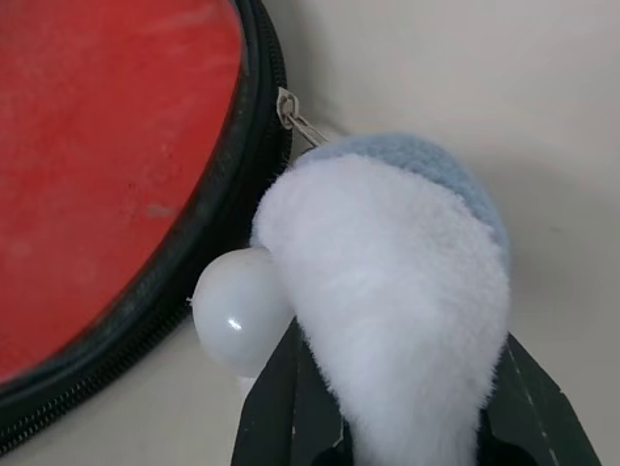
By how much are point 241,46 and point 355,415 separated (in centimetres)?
11.7

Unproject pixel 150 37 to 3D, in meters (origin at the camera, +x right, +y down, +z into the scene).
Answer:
(-0.049, -0.060, 0.161)

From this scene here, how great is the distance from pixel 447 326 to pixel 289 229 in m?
0.030

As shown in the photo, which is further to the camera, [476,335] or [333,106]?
[333,106]

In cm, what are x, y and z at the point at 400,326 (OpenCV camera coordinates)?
(1.1, 1.1, 6.3)

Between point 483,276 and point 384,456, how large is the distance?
2.7 centimetres

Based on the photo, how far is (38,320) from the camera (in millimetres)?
142

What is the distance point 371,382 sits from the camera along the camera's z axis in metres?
0.061

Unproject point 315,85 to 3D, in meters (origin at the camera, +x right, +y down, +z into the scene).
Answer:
(0.002, -0.045, 0.161)

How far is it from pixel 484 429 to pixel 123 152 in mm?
127

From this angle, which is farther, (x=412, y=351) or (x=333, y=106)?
(x=333, y=106)

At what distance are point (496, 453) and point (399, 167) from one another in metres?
0.042

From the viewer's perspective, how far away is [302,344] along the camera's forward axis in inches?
2.83

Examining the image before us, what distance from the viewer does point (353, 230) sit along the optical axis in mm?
70

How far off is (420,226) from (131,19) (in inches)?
5.34

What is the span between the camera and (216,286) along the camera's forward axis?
9.2 centimetres

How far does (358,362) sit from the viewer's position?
6.3 centimetres

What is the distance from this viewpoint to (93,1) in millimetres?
169

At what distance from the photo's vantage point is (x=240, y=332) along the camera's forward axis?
8.9 centimetres

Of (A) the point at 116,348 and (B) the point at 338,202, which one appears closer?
(B) the point at 338,202

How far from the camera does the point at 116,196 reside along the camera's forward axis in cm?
14.9
